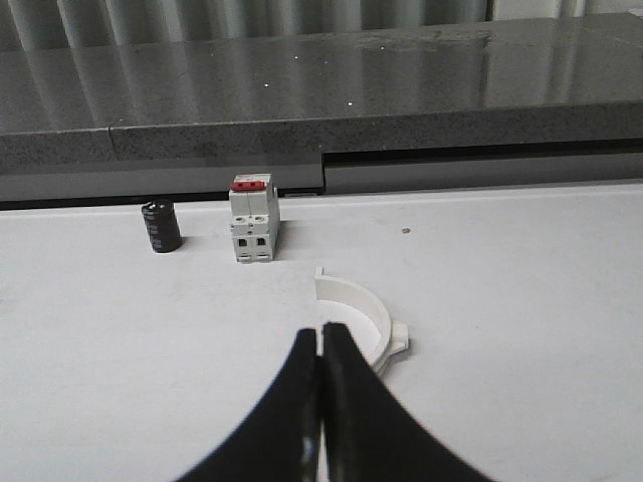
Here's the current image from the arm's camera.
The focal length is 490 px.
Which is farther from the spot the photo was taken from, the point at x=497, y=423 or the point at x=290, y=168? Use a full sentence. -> Seen from the camera, of the point at x=497, y=423 and the point at x=290, y=168 the further one is the point at x=290, y=168.
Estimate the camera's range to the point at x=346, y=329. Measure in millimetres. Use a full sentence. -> The point at x=346, y=329 appears at a camera distance of 110 mm.
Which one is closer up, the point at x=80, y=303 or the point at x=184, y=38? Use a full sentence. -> In the depth comparison of the point at x=80, y=303 and the point at x=184, y=38, the closer one is the point at x=80, y=303.
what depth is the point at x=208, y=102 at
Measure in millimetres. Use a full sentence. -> The point at x=208, y=102 appears at a camera distance of 603 mm.
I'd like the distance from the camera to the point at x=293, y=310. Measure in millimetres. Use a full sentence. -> The z-distance from the camera to the point at x=293, y=310 is 402 mm.
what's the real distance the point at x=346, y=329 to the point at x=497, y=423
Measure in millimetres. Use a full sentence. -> distance from the point at x=346, y=329 to the point at x=497, y=423 is roughly 233 mm
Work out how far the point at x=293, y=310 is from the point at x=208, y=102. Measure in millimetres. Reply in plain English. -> Straight-line distance, the point at x=293, y=310 to the point at x=208, y=102: 318 mm.
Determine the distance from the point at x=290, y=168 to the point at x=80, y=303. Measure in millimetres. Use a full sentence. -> The distance from the point at x=290, y=168 to the point at x=80, y=303 is 257 mm.
